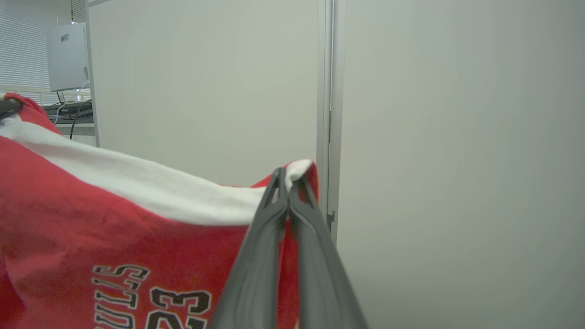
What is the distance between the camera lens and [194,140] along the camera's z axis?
0.800m

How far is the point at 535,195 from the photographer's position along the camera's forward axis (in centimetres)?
50.2

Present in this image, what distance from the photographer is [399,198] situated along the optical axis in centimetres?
60.8

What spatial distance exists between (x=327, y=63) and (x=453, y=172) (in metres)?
0.436

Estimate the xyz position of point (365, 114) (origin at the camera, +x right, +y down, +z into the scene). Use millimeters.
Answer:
(202, -131, 605)

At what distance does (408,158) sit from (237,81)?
55.4 centimetres

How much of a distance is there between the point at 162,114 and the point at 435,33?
894 mm

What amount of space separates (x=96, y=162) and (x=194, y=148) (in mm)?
733

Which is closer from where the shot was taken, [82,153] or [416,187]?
[82,153]

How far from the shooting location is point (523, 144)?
0.496 m

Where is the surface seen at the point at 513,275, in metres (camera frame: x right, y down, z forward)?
(0.573, 0.296, 0.542)

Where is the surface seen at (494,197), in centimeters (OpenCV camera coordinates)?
(50.3, 8.8, 53.3)

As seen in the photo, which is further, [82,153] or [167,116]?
[167,116]

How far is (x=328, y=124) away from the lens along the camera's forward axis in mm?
642

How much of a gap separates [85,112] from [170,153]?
1.981ft

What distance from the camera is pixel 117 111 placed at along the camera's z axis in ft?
2.941

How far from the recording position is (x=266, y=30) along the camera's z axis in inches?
25.60

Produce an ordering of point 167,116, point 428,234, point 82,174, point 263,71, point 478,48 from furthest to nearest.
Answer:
1. point 167,116
2. point 263,71
3. point 428,234
4. point 478,48
5. point 82,174

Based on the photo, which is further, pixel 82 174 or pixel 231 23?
pixel 231 23

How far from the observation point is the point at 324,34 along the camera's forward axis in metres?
0.601

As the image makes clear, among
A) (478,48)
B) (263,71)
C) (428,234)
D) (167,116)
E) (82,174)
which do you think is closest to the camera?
(82,174)

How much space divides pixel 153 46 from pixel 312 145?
0.681m

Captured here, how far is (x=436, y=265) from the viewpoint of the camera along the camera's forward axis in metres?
0.601
